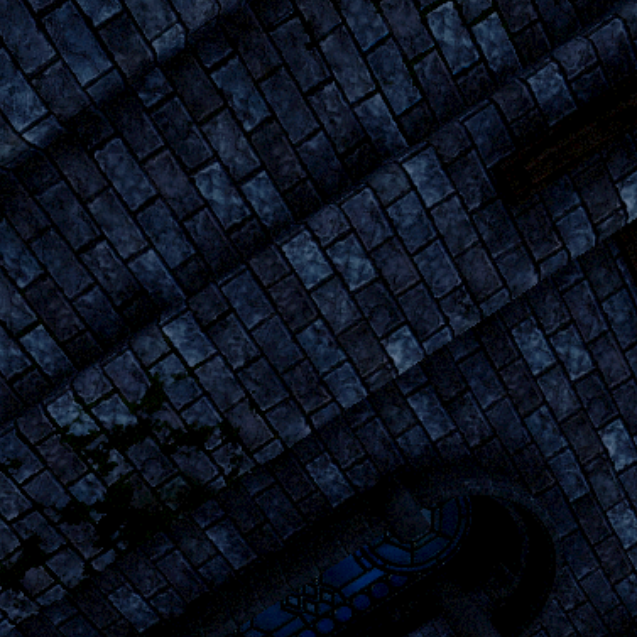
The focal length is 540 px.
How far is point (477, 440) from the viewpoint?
143 inches

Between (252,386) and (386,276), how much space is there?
920 mm

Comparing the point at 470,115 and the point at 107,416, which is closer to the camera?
the point at 107,416

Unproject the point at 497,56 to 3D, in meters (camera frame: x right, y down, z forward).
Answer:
(0.94, -1.42, 3.24)

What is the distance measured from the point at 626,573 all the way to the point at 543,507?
1.14 m

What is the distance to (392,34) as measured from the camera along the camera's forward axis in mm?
3074

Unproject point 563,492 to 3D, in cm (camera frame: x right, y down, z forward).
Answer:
(159, 117, 386)

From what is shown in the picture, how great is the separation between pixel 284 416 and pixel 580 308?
1.98m

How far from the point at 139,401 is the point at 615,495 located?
3.25m

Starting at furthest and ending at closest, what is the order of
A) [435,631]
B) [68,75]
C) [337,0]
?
[435,631] → [337,0] → [68,75]

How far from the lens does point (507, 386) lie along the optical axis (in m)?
3.61

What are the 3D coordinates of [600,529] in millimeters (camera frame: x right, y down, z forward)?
(1883, 1456, 3981)

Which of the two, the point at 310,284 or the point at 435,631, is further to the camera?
the point at 435,631

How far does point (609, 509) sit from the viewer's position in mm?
3967

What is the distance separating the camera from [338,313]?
2.95 meters

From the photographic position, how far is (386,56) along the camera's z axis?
3.08 meters

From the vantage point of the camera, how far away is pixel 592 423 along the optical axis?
3811 millimetres

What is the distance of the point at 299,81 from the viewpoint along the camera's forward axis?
2.98 meters

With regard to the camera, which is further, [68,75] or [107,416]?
[107,416]

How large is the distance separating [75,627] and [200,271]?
7.90ft

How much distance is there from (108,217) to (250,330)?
99cm

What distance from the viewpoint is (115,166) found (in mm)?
2799

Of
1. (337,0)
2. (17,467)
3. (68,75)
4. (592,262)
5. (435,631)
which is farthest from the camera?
(435,631)
